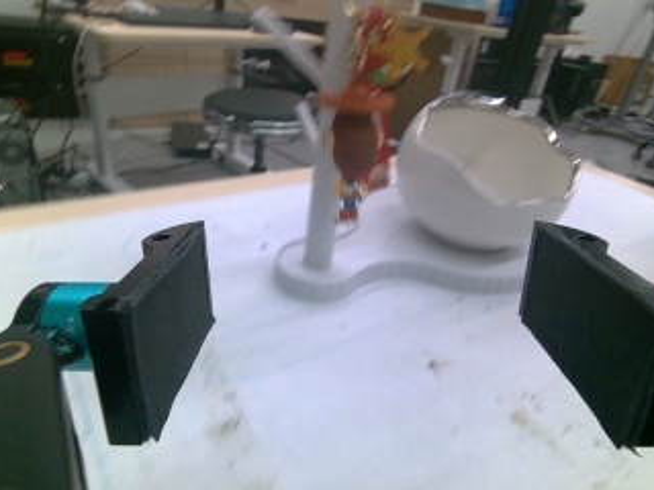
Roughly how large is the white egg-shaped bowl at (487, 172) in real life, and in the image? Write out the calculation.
Actual span ≈ 12.7 cm
Edges: (403, 135), (561, 213)
Apparent span = √((561 - 403)² + (213 - 135)²) = 176 px
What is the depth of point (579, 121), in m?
3.647
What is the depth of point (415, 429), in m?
0.218
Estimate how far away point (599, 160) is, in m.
2.948
